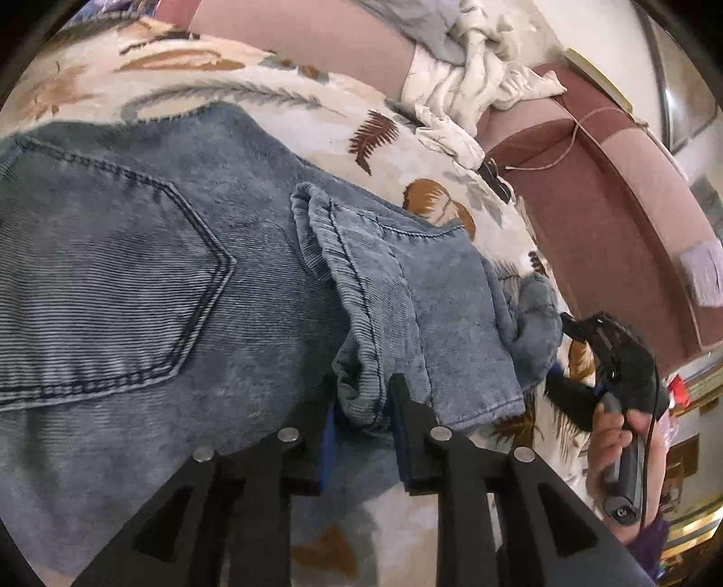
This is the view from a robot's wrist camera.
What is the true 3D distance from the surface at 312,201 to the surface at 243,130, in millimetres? 75 millimetres.
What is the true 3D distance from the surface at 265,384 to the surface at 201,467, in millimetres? 47 millimetres.
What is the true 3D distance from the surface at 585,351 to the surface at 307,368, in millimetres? 509 millimetres.
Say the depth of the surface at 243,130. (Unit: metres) 0.14 metres.
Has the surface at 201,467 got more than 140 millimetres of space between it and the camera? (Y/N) N.
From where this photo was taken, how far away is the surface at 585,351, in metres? 0.38 metres.
